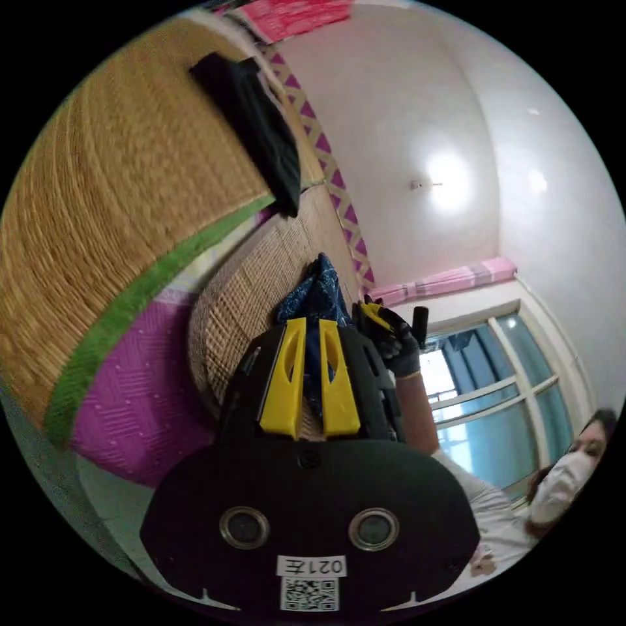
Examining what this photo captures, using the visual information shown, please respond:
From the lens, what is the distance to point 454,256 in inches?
87.52

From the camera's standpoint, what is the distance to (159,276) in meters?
0.11

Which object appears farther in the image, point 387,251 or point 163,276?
point 387,251

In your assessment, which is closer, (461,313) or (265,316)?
(265,316)

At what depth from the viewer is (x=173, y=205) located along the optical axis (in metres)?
0.12

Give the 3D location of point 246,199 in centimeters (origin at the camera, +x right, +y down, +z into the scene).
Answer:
(-10.7, -18.7, 23.9)

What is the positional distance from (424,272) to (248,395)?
3.03 m

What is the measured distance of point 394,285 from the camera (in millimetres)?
2514

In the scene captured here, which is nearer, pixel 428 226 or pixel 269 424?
pixel 269 424

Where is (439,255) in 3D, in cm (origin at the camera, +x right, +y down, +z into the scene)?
(185.0, -94.3, 226.7)

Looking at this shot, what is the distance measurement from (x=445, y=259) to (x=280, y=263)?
2.94m

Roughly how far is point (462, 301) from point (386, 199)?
1.70m

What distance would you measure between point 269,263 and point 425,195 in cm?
263.3

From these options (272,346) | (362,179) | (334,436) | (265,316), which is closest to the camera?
(334,436)

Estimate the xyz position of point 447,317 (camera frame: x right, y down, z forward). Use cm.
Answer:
(168.9, -1.1, 198.9)

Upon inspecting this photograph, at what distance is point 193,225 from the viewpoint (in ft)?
0.47

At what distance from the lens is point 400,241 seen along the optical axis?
227.0 cm

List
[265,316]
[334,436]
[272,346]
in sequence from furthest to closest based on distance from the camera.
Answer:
[265,316] → [272,346] → [334,436]

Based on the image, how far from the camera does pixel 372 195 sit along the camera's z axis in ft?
6.44

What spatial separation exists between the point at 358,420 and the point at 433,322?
2.47 metres

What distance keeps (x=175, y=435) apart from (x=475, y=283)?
317.7cm

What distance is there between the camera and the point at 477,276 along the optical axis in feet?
6.48

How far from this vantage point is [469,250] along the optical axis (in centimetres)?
210.7
